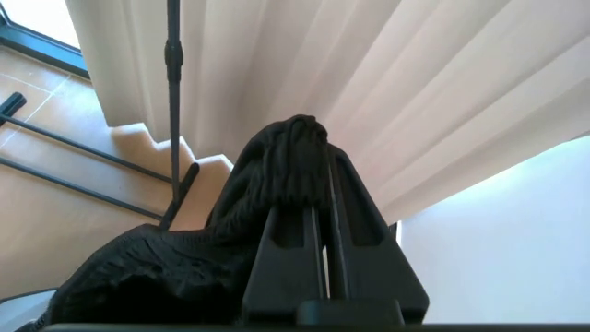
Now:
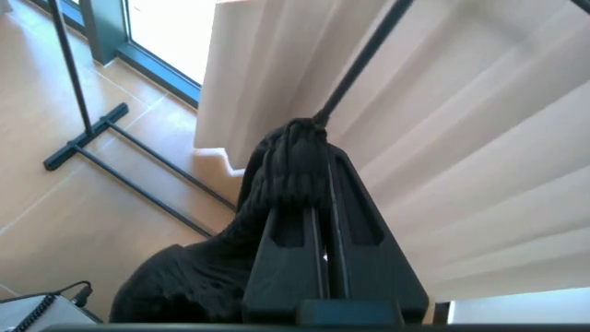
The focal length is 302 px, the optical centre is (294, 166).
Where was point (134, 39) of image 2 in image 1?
[13, 20]
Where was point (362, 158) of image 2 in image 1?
[267, 94]
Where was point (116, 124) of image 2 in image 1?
[14, 116]
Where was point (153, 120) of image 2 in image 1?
[58, 105]
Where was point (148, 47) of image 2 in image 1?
[33, 27]
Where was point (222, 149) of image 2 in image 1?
[142, 124]
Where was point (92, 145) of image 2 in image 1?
out of view
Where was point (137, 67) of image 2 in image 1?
[26, 52]
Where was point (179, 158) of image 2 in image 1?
[96, 140]
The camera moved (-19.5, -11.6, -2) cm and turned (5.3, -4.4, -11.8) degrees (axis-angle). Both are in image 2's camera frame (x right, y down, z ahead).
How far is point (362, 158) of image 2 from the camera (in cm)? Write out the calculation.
Match in image 1: (267, 94)
Lens distortion: small
With the camera's turn undone = (267, 94) rotated by (-5.3, 4.4, 11.8) degrees = (303, 121)
Parallax in x = 303 - 362 = -59 px
Pixels from centre = 303 - 294 = 9 px
Depth = (focal length × move right - pixels from centre × move ahead) / parallax = (302 × (-19.5) - 9 × (-2)) / (-59) = (-5889 - (-18)) / (-59) = -5871 / (-59) = 99.5 cm
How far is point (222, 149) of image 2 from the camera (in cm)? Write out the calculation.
Match in image 1: (142, 124)
Lens distortion: small
With the camera's turn undone = (142, 124) rotated by (-5.3, 4.4, 11.8) degrees = (180, 127)
Parallax in x = 180 - 222 = -42 px
Pixels from centre = 180 - 294 = -114 px
Depth = (focal length × move right - pixels from centre × move ahead) / parallax = (302 × (-19.5) - (-114) × (-2)) / (-42) = (-5889 - 228) / (-42) = -6117 / (-42) = 145.6 cm
